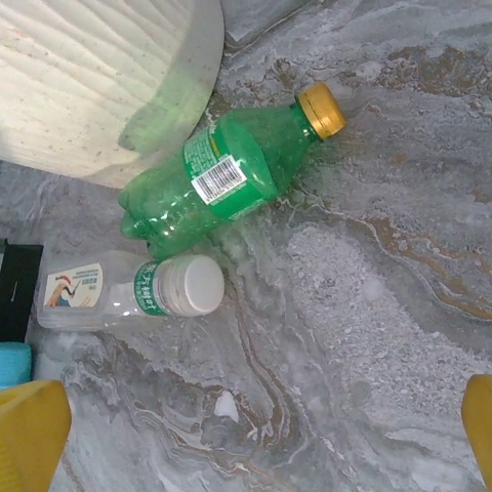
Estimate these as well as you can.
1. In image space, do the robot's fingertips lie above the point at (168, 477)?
Yes.
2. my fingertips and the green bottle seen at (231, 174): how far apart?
It measures 16.1 cm.
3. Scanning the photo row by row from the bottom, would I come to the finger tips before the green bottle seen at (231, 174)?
Yes.
